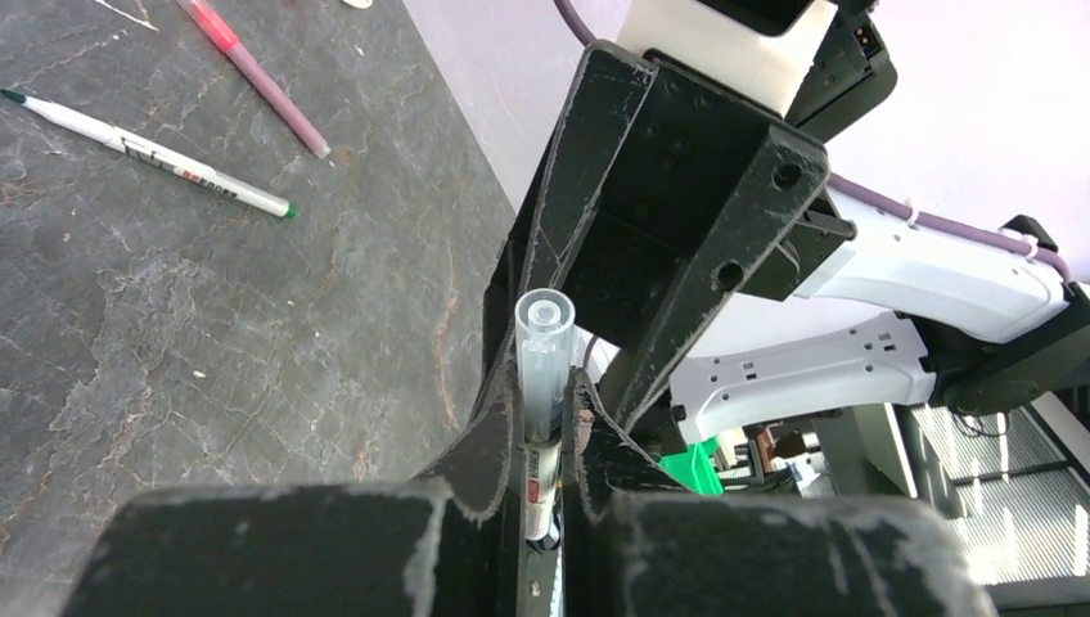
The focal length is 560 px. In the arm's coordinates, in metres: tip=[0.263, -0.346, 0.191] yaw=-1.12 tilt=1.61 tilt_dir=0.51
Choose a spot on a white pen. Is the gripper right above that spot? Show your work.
White pen: pixel (115, 138)
Spot straight below the gripper: (136, 518)
Gap right in the image ≈ -0.091 m
Gap up in the image ≈ 0.135 m
Image right, in the arm's axes = (cos(yaw), sin(yaw)) = (cos(-1.12), sin(-1.12)) = (0.436, -0.900)
Image up, in the arm's axes = (-sin(yaw), cos(yaw)) = (0.900, 0.436)
Move = gap right * image right + gap up * image up = -0.091 * (0.436, -0.900) + 0.135 * (0.900, 0.436) = (0.082, 0.141) m
New position = tip + move = (0.263, -0.346) + (0.082, 0.141) = (0.345, -0.205) m
Length of the move = sqrt(0.082^2 + 0.141^2) = 0.163 m
Lined up (within 0.02 m)? 0.163 >= 0.02, so no
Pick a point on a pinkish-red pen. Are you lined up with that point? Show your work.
Pinkish-red pen: pixel (214, 26)
Spot straight below the gripper: (136, 518)
Gap right in the image ≈ -0.097 m (as if seen from straight overhead; perspective puts the point's pixel right of the landing spot)
Gap up in the image ≈ 0.249 m
Image right, in the arm's axes = (cos(yaw), sin(yaw)) = (cos(-1.12), sin(-1.12)) = (0.436, -0.900)
Image up, in the arm's axes = (-sin(yaw), cos(yaw)) = (0.900, 0.436)
Move = gap right * image right + gap up * image up = -0.097 * (0.436, -0.900) + 0.249 * (0.900, 0.436) = (0.182, 0.196) m
New position = tip + move = (0.263, -0.346) + (0.182, 0.196) = (0.445, -0.150) m
Length of the move = sqrt(0.182^2 + 0.196^2) = 0.267 m
Lined up (within 0.02 m)? 0.267 >= 0.02, so no
